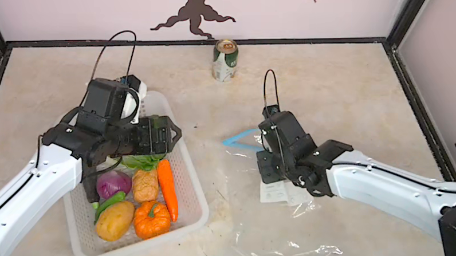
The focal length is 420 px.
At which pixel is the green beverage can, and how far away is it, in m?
(224, 59), 1.067 m
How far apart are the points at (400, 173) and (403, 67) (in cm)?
80.1
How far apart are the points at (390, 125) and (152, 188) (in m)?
0.63
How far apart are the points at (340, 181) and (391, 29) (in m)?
0.81
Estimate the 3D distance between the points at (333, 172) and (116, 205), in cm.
45.4
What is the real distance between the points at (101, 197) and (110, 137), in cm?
27.7
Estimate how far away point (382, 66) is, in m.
1.18
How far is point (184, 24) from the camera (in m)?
1.24
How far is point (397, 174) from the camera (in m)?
0.55
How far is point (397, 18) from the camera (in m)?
1.22
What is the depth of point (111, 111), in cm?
66.3
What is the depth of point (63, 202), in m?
0.82
